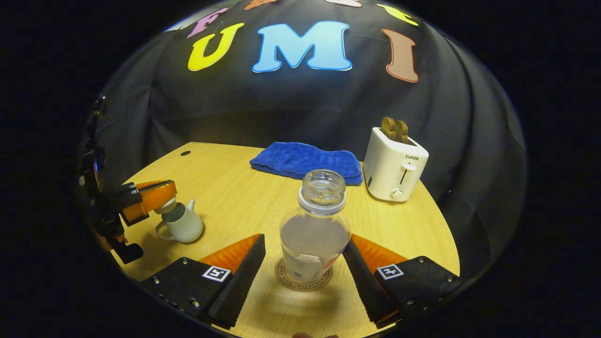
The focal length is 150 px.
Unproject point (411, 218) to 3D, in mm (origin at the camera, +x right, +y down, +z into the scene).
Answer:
(256, 121, 266)

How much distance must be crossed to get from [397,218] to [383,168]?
133mm

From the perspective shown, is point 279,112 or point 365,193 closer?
point 365,193

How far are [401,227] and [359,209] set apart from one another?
0.109m

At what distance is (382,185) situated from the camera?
11.78 inches

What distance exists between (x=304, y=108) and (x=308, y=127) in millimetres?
75

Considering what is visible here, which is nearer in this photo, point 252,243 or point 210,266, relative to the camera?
point 210,266

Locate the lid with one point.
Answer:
(165, 205)

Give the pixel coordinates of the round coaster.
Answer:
[305, 287]

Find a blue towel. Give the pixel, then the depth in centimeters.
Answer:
(307, 162), 43.5 centimeters

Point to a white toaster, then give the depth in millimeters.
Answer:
[395, 169], 266 millimeters

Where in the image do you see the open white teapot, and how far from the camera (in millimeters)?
(182, 224), 181 millimeters

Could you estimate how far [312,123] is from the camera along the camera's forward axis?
0.462 m

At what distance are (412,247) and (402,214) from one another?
0.331ft

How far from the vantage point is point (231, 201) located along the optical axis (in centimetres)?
31.3

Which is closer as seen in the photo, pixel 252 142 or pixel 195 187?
pixel 195 187

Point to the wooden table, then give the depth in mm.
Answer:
[244,188], 358 mm

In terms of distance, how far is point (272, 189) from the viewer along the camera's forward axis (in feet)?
1.175

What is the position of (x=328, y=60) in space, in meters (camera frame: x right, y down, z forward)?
(0.080, -0.386, 0.327)

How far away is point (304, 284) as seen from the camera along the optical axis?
0.490ft

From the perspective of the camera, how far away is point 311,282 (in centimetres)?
15.2

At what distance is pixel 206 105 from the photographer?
499 mm

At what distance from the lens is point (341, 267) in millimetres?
186
